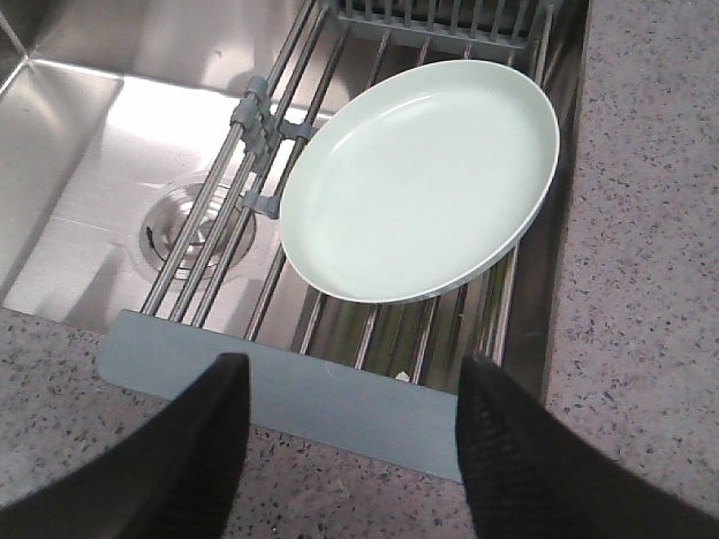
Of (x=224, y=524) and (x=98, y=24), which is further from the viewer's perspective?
(x=98, y=24)

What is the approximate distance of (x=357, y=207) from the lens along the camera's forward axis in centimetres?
36.7

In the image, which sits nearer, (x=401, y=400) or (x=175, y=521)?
(x=175, y=521)

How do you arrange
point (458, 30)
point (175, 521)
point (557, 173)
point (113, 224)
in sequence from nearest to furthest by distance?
point (175, 521)
point (557, 173)
point (458, 30)
point (113, 224)

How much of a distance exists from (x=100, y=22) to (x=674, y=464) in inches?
24.24

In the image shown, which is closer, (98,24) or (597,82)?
(597,82)

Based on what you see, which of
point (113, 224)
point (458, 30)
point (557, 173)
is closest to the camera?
point (557, 173)

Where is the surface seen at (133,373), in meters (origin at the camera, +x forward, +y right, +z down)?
(0.259, -0.103, 0.048)

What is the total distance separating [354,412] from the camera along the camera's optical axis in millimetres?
236

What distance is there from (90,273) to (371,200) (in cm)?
31.6

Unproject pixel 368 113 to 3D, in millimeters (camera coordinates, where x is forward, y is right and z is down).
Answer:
(400, 7, -112)

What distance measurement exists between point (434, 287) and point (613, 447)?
0.102 m

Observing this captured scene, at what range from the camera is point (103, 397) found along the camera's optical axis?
27.6 centimetres

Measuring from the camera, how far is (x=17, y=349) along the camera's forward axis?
0.290m

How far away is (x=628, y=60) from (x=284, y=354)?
281 mm

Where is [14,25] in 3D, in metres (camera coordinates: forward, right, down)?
(0.597, -0.369, -0.261)

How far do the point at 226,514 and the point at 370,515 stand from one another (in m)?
0.152

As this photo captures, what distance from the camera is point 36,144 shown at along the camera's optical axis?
1.974ft

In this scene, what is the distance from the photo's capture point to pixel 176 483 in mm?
73

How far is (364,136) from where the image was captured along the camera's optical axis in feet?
1.302

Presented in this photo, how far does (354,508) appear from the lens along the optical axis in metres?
0.242

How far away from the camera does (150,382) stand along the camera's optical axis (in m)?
0.257

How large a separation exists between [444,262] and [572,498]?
0.797 ft
